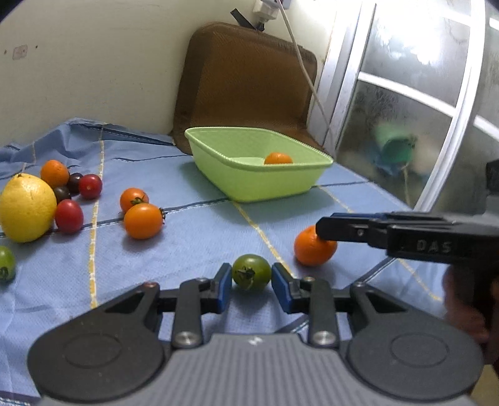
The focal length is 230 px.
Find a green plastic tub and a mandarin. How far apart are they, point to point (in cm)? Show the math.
Green plastic tub: at (258, 184), depth ~ 25.4 cm
Mandarin: at (314, 247), depth ~ 18.8 cm
Difference across the image ~ 7.5 cm
Depth difference = 25.4 - 18.8 = 6.6 cm
Total distance = sqrt(difference across the image**2 + depth difference**2) = sqrt(7.5**2 + 6.6**2) = 10.0 cm
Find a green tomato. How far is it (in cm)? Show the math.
Pixel: (251, 270)
Edges: (251, 254), (251, 290)
Size in pixels = 290 - 254 = 36 px
Real size ~ 2.4 cm
Depth = focal length * real size / size in pixels = 230 * 2.4 / 36 = 15.3 cm
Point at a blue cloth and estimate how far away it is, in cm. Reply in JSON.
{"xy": [193, 237], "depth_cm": 20.5}
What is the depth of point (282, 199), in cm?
30.0
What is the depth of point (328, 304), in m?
0.079
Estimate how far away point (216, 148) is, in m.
0.369
